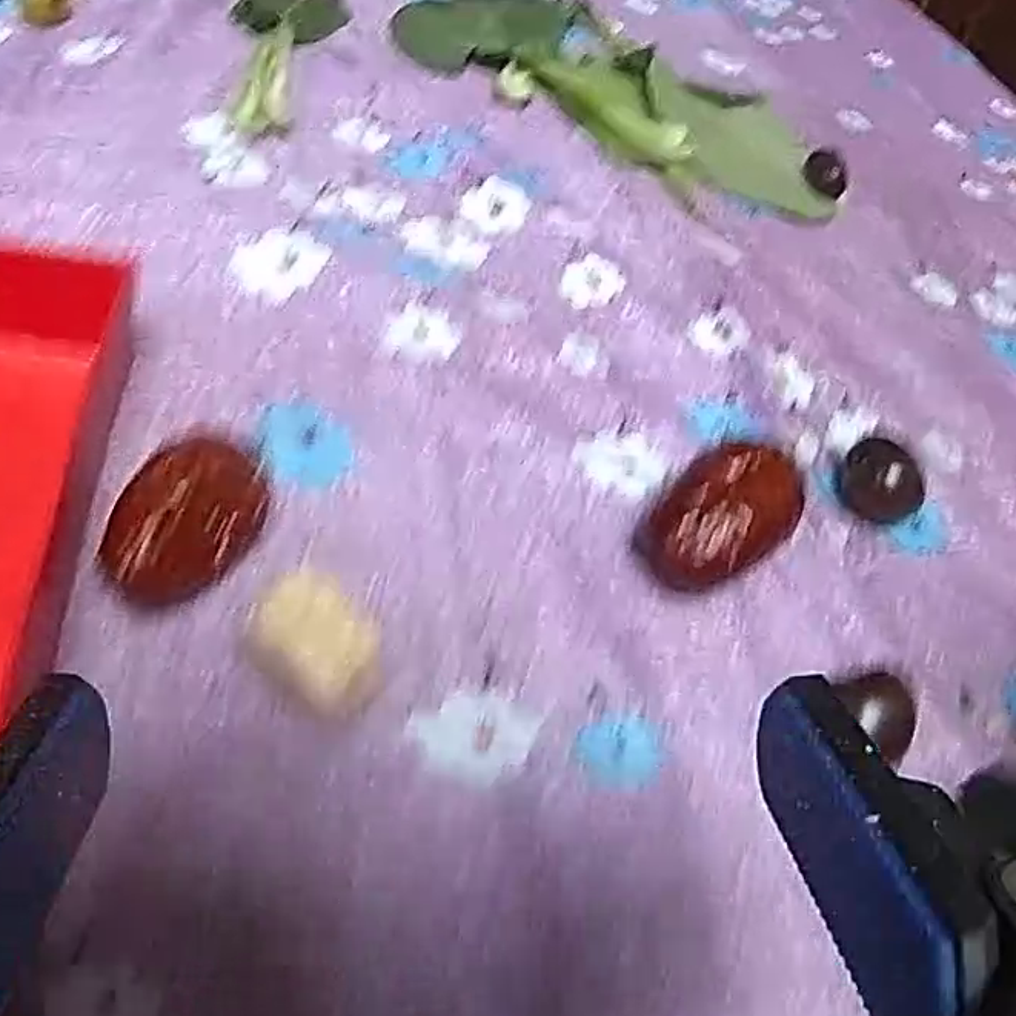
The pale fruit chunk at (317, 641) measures 3.0 cm across.
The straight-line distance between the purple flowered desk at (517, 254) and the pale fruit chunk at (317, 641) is 17.7 cm.
